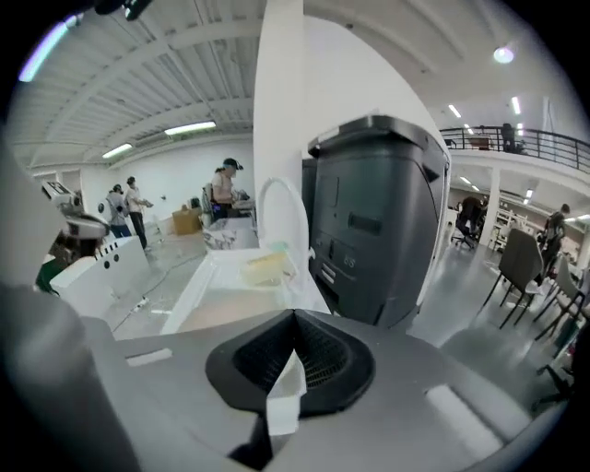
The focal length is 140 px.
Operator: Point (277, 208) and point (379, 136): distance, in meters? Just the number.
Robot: 0.553
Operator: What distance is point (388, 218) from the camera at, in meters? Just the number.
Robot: 0.371
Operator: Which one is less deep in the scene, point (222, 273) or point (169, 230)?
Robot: point (222, 273)
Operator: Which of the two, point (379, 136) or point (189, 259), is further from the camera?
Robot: point (189, 259)
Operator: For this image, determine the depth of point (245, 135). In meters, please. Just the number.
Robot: 3.156
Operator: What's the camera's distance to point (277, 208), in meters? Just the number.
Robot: 0.728
